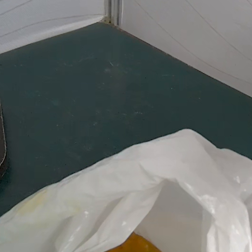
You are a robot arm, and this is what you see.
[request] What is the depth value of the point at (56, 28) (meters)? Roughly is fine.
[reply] 0.79
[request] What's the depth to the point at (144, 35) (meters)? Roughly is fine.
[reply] 0.86
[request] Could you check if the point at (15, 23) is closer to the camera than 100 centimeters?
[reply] yes
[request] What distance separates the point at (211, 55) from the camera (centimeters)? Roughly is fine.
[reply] 75
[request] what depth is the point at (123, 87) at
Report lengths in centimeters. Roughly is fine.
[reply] 64
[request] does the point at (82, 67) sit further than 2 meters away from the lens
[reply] no
